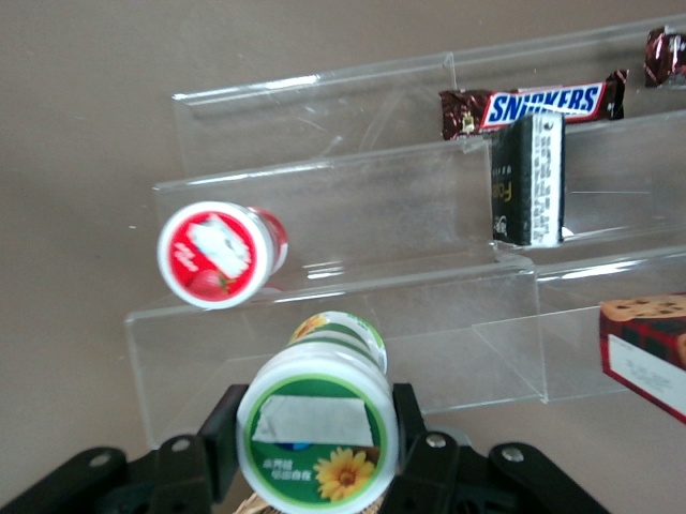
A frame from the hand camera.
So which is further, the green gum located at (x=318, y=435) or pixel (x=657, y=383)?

pixel (x=657, y=383)

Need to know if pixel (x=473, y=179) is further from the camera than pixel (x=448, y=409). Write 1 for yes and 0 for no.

1

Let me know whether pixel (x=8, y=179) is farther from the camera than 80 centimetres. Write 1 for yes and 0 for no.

0

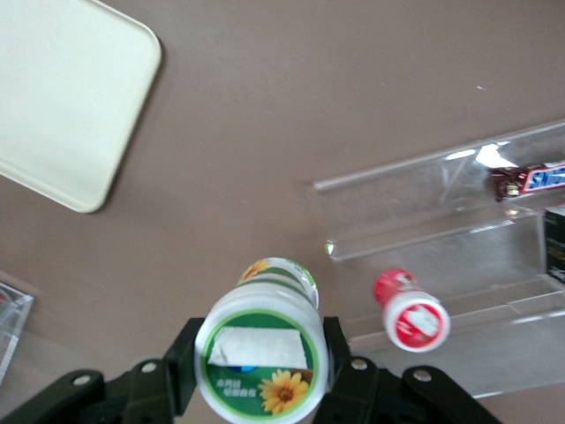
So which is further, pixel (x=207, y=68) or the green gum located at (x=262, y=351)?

pixel (x=207, y=68)

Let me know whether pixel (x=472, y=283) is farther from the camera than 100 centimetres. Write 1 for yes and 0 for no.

0

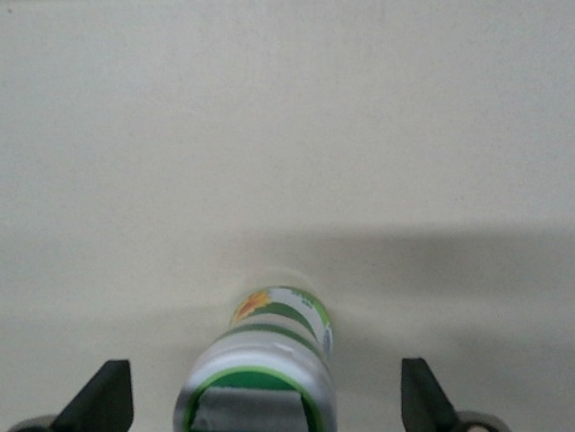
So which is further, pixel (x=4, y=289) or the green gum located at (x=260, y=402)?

pixel (x=4, y=289)

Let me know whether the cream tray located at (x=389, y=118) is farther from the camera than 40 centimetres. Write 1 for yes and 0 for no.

0

